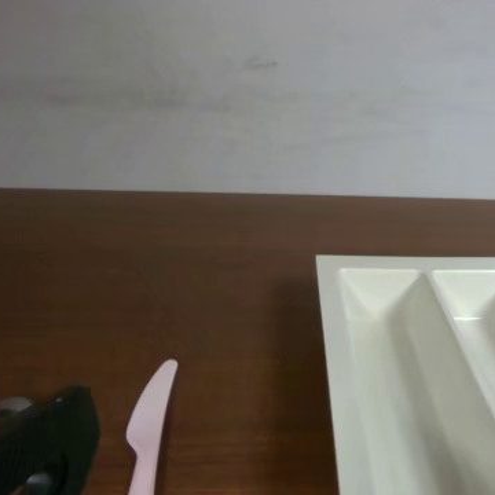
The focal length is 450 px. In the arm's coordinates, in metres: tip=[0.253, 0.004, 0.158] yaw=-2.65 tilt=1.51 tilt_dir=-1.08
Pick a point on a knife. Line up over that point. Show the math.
Knife: pixel (150, 410)
Spot straight below the gripper: below the picture
Gap right in the picture ≈ -0.098 m
Gap up in the picture ≈ 0.134 m
Picture right, in the arm's axes = (cos(yaw), sin(yaw)) = (cos(-2.65), sin(-2.65)) = (-0.882, -0.472)
Picture up, in the arm's axes = (-sin(yaw), cos(yaw)) = (0.472, -0.882)
Move = gap right × picture right + gap up × picture up = -0.098 × (-0.882, -0.472) + 0.134 × (0.472, -0.882) = (0.150, -0.072) m
Target = tip + move = (0.253, 0.004) + (0.150, -0.072) = (0.403, -0.068) m
Distance to move = √(0.150² + (-0.072)²) = 0.166 m
Lined up before moving (within 0.02 m)? 0.166 ≥ 0.02, so no
